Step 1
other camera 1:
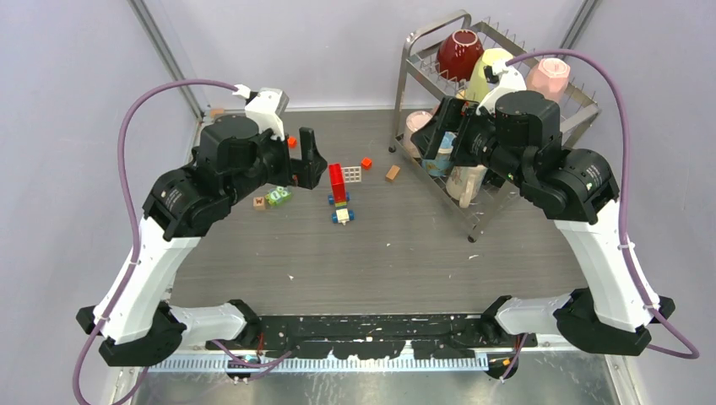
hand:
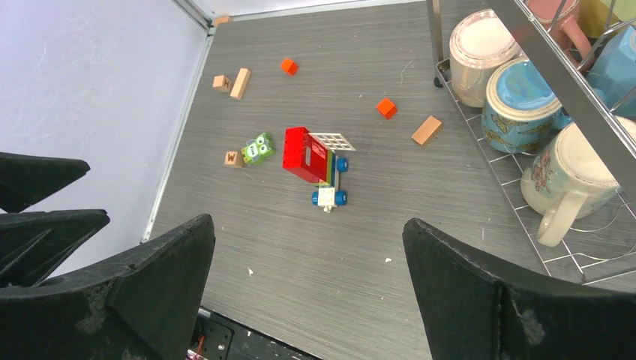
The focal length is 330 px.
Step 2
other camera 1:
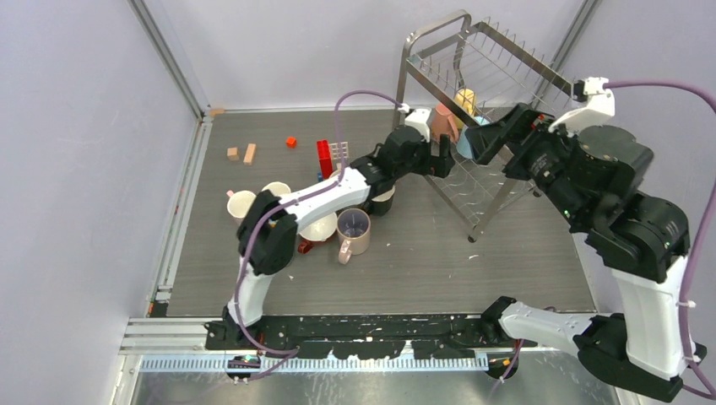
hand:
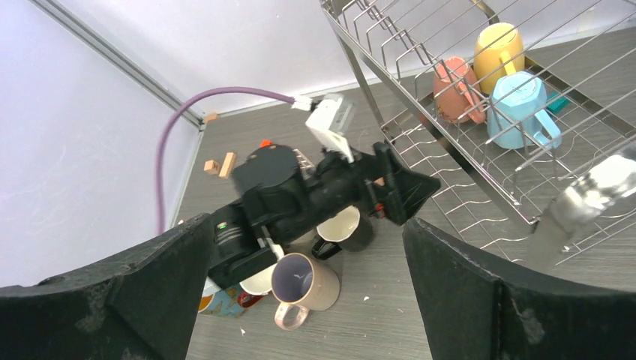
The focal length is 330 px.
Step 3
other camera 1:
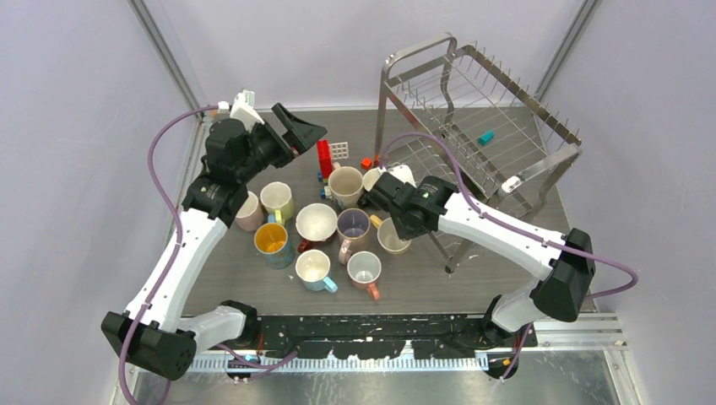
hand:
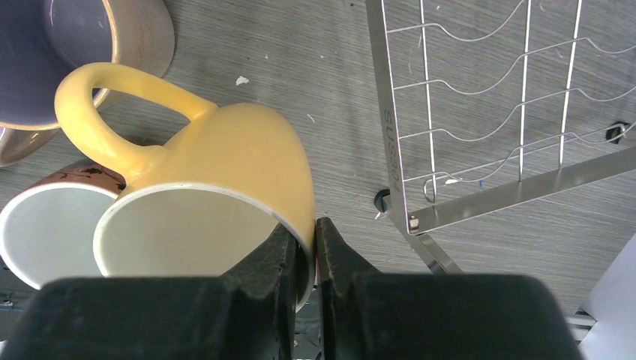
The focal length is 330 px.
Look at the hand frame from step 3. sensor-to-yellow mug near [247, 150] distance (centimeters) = 12.2
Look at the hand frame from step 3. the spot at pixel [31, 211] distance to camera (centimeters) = 18.3
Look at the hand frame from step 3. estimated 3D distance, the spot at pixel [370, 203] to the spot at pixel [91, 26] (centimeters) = 27.2
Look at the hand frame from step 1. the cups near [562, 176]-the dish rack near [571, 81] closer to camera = dish rack
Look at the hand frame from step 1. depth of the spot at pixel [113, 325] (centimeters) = 7.4
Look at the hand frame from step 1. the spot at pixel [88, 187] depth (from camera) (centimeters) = 74.2
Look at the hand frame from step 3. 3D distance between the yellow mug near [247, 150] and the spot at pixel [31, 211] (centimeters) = 15.2
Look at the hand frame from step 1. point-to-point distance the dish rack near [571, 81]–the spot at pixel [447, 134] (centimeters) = 39.3
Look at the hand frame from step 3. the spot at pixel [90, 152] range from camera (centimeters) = 10.0
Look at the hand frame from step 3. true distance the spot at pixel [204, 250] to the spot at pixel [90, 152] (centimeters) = 7.0
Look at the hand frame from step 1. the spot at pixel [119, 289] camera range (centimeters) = 7.6
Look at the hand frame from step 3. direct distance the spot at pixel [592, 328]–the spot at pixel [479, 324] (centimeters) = 62.3
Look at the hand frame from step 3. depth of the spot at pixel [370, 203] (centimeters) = 32.9
